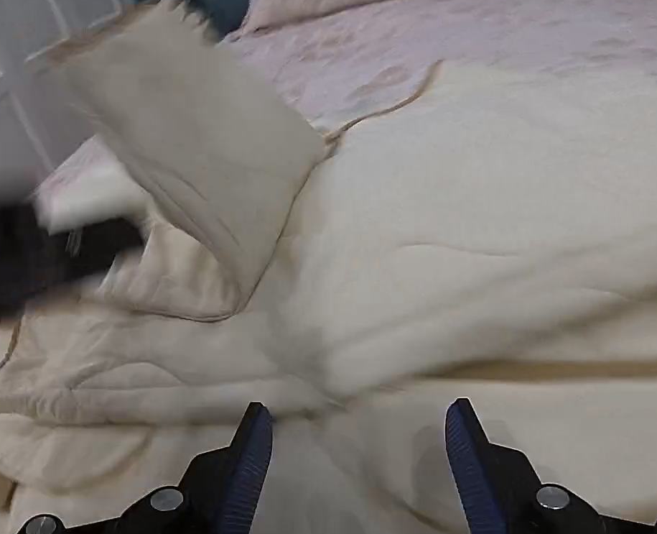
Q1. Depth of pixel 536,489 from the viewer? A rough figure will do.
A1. ~7 cm.

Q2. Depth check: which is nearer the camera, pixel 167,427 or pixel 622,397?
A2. Pixel 622,397.

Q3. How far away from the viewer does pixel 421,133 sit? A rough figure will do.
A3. ~30 cm.

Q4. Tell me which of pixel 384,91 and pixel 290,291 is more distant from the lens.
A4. Pixel 384,91.

